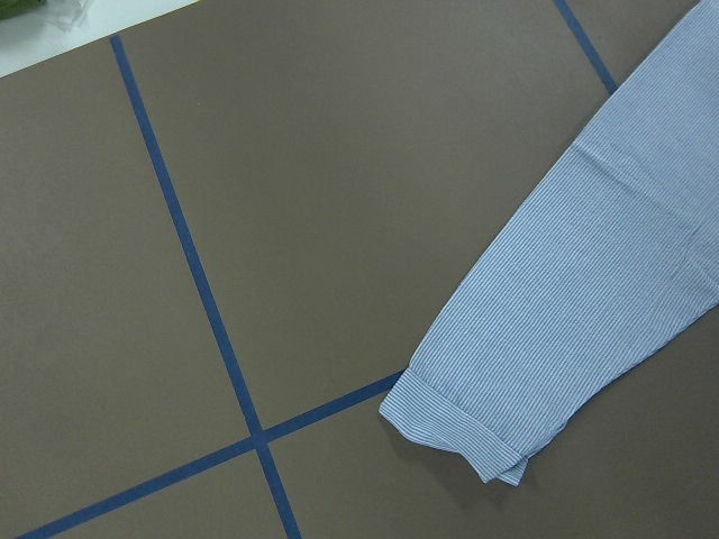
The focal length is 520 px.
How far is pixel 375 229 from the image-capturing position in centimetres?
44.5

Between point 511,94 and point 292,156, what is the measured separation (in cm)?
20.4

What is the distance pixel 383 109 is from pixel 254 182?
0.436ft

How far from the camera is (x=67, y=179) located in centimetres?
46.2

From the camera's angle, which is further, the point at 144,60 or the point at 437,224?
the point at 144,60

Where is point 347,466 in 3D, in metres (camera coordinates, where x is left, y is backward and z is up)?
(0.010, -0.404, -0.150)

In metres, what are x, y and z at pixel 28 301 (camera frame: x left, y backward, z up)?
(0.279, -0.439, -0.024)

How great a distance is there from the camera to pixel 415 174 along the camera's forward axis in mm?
455

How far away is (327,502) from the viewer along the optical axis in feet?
1.308

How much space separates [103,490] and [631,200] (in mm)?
489

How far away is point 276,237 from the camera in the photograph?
0.446m

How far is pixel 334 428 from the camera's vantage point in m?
0.411

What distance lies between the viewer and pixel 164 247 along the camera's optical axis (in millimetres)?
446

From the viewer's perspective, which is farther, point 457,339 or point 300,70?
point 300,70

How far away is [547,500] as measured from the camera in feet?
1.298

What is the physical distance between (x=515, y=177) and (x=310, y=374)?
0.792 ft

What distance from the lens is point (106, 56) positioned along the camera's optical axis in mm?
489

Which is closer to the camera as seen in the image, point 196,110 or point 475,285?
point 475,285

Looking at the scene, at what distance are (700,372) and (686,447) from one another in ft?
0.197

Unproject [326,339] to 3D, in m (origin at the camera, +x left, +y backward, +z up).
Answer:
(0.028, -0.426, -0.055)

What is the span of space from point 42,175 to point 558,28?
488 millimetres
